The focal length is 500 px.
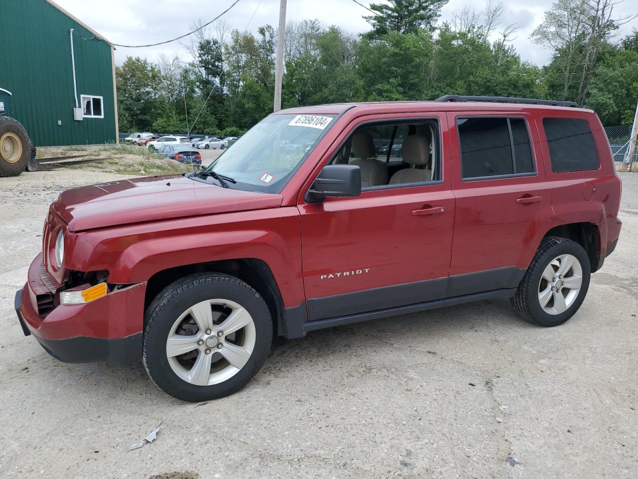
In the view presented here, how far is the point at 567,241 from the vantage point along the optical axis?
172 inches

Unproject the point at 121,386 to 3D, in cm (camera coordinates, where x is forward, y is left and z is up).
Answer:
(333, 131, -97)

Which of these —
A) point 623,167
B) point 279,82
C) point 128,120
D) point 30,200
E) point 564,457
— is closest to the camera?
point 564,457

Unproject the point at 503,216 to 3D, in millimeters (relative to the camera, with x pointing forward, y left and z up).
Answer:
(3961, -1454, 179)

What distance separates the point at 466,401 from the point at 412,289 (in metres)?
0.87

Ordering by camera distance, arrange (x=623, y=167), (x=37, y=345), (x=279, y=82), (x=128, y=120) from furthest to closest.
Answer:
1. (x=128, y=120)
2. (x=623, y=167)
3. (x=279, y=82)
4. (x=37, y=345)

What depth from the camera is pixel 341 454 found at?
2705mm

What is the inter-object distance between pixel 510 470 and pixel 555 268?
91.0 inches

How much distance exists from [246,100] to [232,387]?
6072cm

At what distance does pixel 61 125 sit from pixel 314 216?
2291 cm

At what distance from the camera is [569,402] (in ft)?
10.7

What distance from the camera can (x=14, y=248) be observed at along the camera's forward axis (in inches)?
265

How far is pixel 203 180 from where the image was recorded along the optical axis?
3832 mm

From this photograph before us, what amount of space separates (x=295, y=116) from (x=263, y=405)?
2.20 metres

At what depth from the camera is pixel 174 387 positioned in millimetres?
3037

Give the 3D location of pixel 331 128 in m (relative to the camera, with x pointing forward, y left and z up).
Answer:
(3.48, -0.08, 0.77)

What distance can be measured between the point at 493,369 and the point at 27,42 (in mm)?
23733

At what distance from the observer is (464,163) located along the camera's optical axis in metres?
3.84

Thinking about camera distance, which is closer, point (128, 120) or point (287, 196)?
point (287, 196)

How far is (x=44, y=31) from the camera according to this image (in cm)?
2153

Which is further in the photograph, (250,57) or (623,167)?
(250,57)

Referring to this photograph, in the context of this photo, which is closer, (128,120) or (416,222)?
(416,222)

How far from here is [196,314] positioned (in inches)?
118
